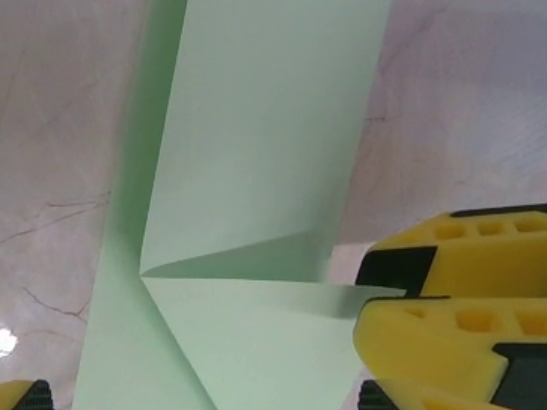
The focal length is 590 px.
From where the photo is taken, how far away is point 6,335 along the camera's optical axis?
11.1 centimetres

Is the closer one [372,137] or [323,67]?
[323,67]

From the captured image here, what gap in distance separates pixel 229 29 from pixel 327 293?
0.078 metres

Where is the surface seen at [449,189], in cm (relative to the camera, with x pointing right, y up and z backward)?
(8.0, 0.8, -28.3)

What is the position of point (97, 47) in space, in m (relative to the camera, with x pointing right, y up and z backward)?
(-0.034, 0.030, -0.110)

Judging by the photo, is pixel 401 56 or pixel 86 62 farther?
pixel 401 56

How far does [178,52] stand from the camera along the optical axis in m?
0.127

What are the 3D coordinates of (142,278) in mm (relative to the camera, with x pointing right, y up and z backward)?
(-31, -17, -136)

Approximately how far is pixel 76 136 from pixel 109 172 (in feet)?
0.039

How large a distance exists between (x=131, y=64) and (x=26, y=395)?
68 mm

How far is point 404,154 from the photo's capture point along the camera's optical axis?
0.235 m

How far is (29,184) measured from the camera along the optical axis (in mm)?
106

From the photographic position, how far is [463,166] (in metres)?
0.290

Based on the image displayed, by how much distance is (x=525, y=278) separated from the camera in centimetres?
18.9

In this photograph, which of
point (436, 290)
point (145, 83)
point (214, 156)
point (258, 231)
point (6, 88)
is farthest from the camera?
point (436, 290)

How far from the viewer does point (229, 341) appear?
0.161 meters

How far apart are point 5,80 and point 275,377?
12.0cm

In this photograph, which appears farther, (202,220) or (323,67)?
(323,67)

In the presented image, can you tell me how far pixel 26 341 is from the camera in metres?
0.115

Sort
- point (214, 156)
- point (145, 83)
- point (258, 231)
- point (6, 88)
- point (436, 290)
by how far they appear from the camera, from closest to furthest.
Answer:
point (6, 88) → point (145, 83) → point (214, 156) → point (258, 231) → point (436, 290)

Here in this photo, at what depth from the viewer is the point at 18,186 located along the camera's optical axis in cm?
10.4

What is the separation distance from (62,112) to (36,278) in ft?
0.109

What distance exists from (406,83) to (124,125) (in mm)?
129
